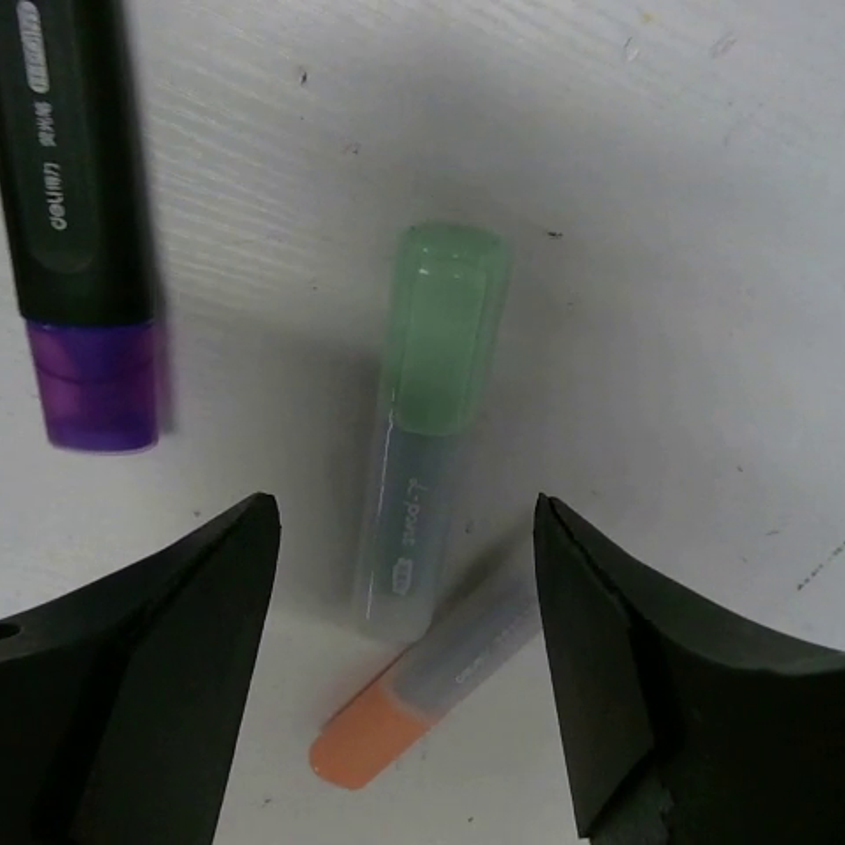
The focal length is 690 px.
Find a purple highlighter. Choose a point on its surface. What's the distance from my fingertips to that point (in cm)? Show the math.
Where the fingertips would meet: pixel (404, 509), depth ≈ 14.9 cm
Purple highlighter: pixel (51, 53), depth ≈ 12.3 cm
Ahead = object depth - fingertip depth = 12.3 - 14.9 = -2.6 cm
Right of the fingertips ≈ -6.3 cm
Down from the fingertips ≈ -8.5 cm
Straight-line distance = sqrt(ahead^2 + right^2 + down^2) = sqrt((-2.6)^2 + (-6.3)^2 + (-8.5)^2) = 10.9 cm
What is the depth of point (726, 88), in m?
0.14
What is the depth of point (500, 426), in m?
0.18
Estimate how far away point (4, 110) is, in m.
0.13
